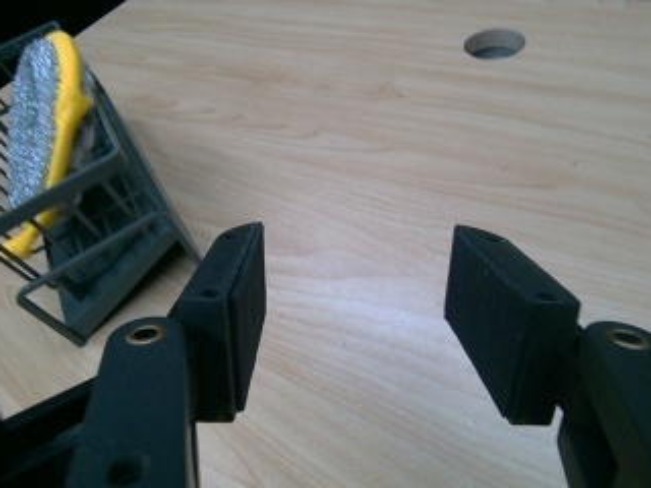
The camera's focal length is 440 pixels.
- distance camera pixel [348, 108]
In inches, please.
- 14.5 in.
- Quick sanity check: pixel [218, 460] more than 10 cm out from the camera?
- Yes.
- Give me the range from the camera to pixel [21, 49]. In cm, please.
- 35.0 cm.
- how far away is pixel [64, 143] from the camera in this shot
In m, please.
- 0.226 m.
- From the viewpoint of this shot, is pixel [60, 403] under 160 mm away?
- Yes.
